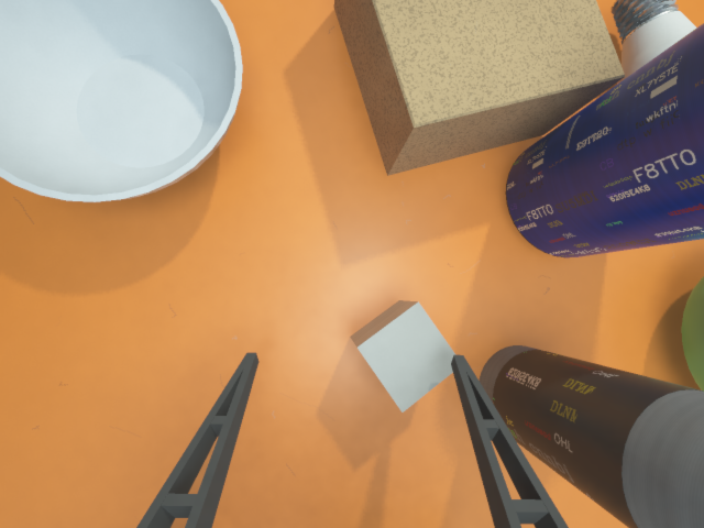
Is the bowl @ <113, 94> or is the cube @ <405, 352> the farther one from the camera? the bowl
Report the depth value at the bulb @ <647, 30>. 17 cm
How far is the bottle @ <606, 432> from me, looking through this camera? 10 cm
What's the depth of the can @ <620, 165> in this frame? 11 cm
